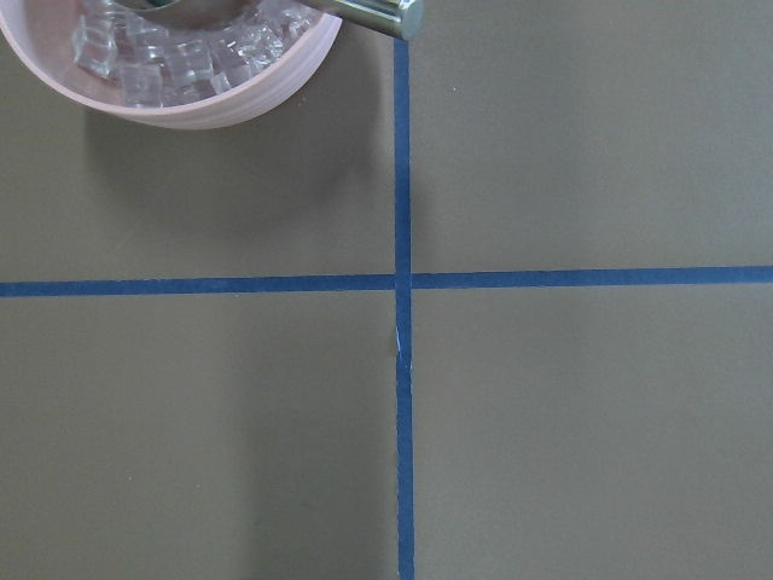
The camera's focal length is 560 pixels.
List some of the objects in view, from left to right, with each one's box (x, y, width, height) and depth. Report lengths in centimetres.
pink plastic bowl: [0, 0, 341, 129]; 31.3 cm
clear ice cube: [71, 14, 46, 65]; 33.3 cm
clear ice cube: [117, 65, 46, 43]; 33.0 cm
clear ice cube: [126, 17, 43, 29]; 33.6 cm
clear ice cube: [164, 40, 50, 48]; 32.8 cm
clear ice cube: [209, 37, 37, 34]; 32.0 cm
clear ice cube: [210, 71, 22, 23]; 31.8 cm

